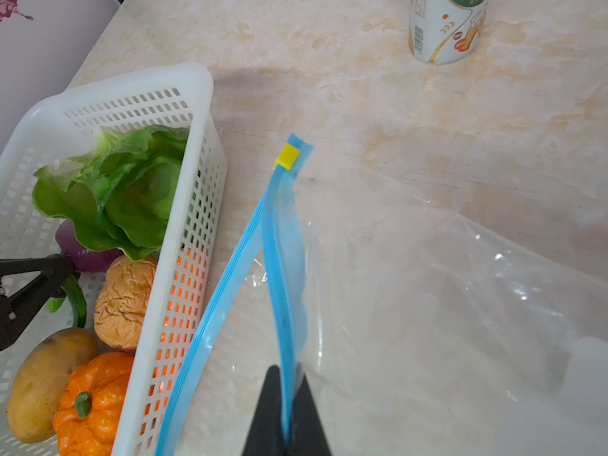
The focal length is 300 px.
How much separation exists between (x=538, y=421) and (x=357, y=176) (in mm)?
208

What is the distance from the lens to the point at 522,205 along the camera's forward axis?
9.77 inches

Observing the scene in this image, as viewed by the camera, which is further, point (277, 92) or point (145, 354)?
point (277, 92)

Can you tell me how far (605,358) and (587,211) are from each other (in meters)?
0.094

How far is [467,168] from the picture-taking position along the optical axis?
269 millimetres

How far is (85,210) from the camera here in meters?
0.240

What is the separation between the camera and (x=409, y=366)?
0.774 ft

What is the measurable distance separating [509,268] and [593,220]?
0.066m

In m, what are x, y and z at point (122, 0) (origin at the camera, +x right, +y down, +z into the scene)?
(-0.385, -0.454, 0.586)

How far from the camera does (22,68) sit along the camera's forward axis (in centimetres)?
50.0

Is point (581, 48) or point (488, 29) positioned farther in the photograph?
point (488, 29)

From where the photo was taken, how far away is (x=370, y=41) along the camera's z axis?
1.128 ft

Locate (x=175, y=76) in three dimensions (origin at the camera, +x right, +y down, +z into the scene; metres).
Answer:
(-0.120, -0.133, 0.264)

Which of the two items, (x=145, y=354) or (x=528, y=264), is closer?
(x=145, y=354)

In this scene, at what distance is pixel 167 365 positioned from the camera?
0.712 ft

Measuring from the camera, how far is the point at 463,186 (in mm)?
265

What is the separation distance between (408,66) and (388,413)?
1.002 ft

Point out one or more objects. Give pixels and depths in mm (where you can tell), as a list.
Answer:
- white perforated plastic basket (128, 84): 282 mm
- yellow slider (288, 155)
- large clear crinkly zip-top bag (471, 301)
